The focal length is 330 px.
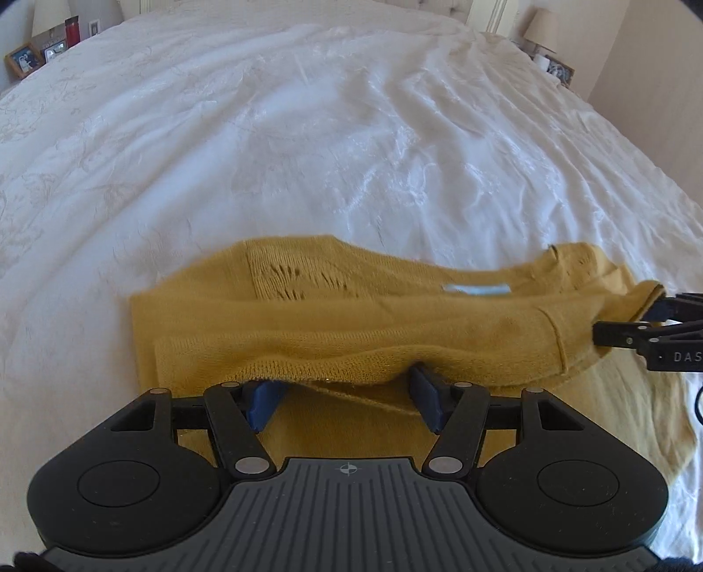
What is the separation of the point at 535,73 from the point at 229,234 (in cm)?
106.8

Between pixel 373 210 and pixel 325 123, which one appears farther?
pixel 325 123

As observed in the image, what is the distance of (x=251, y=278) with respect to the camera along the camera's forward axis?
0.168 m

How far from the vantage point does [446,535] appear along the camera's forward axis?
41 mm

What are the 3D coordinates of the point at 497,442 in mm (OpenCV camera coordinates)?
(73, 74, 137)

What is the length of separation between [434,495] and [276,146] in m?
0.266

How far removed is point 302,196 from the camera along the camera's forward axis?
0.218m

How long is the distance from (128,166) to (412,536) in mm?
292

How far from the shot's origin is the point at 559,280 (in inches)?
8.80

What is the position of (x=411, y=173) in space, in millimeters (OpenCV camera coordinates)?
(53, -101, 264)

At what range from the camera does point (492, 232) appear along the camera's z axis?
0.244 meters

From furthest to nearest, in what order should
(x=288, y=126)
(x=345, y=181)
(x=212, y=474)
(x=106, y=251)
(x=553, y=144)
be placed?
1. (x=553, y=144)
2. (x=288, y=126)
3. (x=345, y=181)
4. (x=106, y=251)
5. (x=212, y=474)

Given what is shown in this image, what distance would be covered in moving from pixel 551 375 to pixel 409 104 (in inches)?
13.93

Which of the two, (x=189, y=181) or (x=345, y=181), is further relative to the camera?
(x=345, y=181)

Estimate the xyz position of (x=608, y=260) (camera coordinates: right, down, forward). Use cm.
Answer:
(27.5, -3.4, 26.6)

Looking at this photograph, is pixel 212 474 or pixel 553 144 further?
pixel 553 144

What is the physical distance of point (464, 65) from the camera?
0.603 metres

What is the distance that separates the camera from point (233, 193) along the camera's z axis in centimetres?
20.9

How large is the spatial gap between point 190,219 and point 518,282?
23.0cm

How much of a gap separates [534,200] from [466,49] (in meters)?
0.758

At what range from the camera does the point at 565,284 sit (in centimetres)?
22.3

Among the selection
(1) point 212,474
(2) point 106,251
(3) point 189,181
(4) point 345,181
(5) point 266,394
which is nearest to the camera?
(1) point 212,474

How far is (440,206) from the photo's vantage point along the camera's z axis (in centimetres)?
24.6
